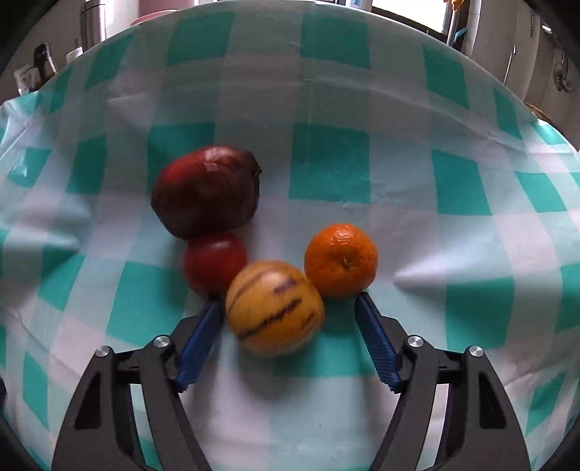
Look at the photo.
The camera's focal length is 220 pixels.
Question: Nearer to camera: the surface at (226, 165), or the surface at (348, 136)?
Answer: surface at (226, 165)

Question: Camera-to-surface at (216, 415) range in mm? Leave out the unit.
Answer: 82

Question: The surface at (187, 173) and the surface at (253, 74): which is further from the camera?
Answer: surface at (253, 74)

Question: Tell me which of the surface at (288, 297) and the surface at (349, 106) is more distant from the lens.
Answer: surface at (349, 106)

